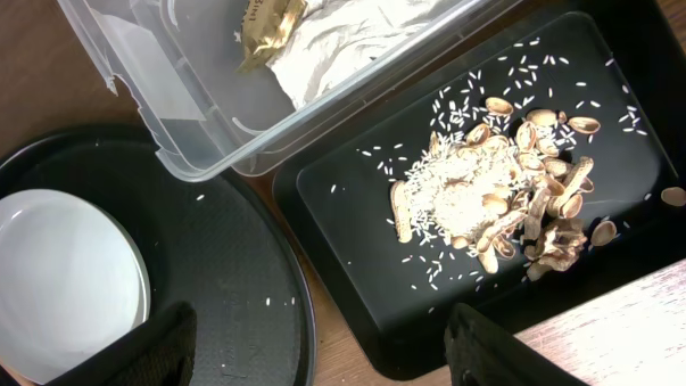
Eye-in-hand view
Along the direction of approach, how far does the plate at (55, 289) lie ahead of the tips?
around 20.4 centimeters
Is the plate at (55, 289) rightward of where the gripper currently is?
no
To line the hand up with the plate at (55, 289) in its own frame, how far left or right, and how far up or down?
left by 25.4 centimeters and down by 16.5 centimeters
